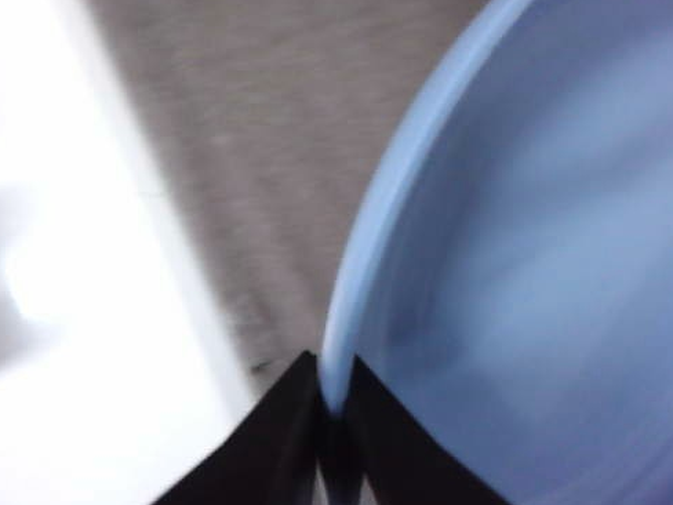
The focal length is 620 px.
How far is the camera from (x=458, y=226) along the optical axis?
0.14m

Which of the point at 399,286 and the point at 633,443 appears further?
the point at 633,443

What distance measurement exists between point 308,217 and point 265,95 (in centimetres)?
6.6

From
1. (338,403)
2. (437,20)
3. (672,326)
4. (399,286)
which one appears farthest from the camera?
(437,20)

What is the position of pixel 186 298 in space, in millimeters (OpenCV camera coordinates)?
(-71, 22, 294)

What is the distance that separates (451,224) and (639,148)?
58 mm

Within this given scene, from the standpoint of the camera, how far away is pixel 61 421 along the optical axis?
0.28m

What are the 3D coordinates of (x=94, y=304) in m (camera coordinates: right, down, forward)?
(-0.113, 0.024, 0.291)

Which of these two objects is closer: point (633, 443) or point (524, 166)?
point (524, 166)

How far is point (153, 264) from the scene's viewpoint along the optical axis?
0.29 metres

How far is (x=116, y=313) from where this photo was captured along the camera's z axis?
11.45 inches

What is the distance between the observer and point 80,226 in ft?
0.97

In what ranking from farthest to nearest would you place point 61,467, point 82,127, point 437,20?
point 437,20 → point 82,127 → point 61,467

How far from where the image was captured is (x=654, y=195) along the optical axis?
0.17 meters

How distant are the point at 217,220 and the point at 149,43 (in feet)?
0.32

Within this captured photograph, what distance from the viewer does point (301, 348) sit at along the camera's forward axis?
0.29m

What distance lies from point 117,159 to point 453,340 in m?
0.21

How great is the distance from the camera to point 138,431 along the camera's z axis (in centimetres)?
28.4

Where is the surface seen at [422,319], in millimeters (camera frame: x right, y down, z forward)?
(20, 16, 147)

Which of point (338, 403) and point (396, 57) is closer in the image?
point (338, 403)

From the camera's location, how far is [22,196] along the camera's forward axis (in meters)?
0.29

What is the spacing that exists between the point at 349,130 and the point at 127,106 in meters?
0.11
